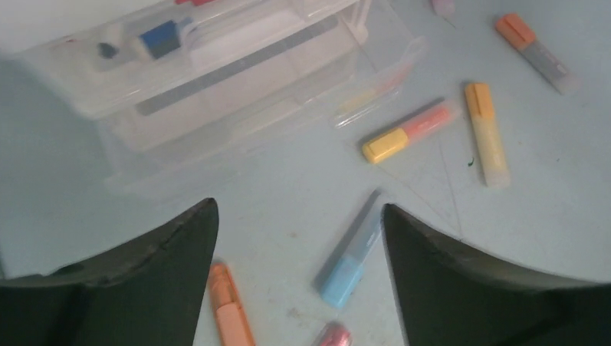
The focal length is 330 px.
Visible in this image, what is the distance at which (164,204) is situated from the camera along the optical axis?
1.056 ft

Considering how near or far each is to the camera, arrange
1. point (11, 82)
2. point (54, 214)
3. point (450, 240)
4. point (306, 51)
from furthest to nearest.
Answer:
point (11, 82), point (54, 214), point (306, 51), point (450, 240)

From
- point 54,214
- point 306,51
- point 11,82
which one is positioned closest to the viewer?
point 306,51

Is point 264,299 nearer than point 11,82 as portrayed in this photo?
Yes

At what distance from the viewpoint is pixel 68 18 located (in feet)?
0.50

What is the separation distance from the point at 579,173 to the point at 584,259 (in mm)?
91

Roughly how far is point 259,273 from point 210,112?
153 mm

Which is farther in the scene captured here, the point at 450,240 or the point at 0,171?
the point at 0,171

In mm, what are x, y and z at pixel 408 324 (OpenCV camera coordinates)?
(36, 53, 114)

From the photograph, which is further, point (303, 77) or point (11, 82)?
point (11, 82)

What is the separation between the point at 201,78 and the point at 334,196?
16.6cm

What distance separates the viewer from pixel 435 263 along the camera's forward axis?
0.293 feet

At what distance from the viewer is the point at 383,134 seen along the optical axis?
34.1 centimetres

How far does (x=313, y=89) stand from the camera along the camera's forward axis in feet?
1.18

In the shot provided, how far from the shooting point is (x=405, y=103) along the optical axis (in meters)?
0.36

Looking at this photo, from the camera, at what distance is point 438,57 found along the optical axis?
0.38 m

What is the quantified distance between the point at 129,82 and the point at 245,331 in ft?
0.72

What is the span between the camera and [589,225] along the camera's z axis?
33.8 cm

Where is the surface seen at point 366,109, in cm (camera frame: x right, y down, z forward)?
(6.6, -6.9, 36.0)

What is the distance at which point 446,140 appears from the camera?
355 mm

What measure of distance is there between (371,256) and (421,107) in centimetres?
17.3

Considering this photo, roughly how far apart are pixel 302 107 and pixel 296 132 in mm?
30

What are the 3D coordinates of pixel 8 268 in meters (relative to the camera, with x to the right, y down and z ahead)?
(-0.273, 0.088, 0.300)
